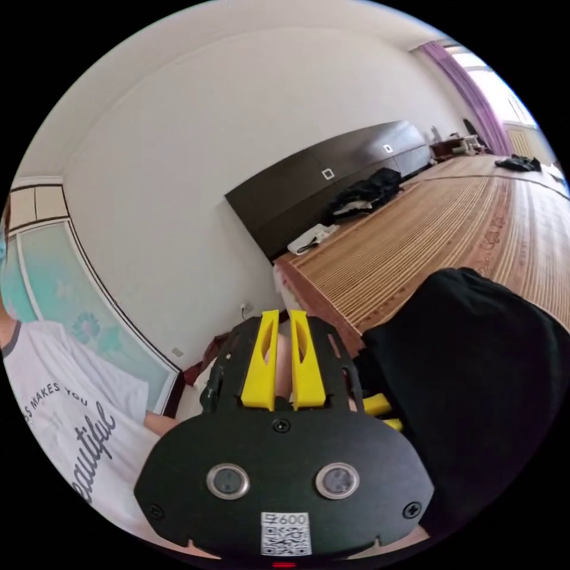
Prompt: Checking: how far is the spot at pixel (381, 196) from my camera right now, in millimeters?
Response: approximately 861 millimeters

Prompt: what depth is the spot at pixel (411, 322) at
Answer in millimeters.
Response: approximately 267 millimeters

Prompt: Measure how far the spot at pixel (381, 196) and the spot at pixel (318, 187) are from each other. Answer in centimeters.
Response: approximately 62.5 centimeters

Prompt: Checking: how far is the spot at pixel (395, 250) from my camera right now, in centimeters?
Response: approximately 51.7 centimeters

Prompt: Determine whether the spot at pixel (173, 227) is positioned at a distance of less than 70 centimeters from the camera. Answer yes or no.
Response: no

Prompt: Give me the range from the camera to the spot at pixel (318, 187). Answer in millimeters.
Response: approximately 1287 millimeters

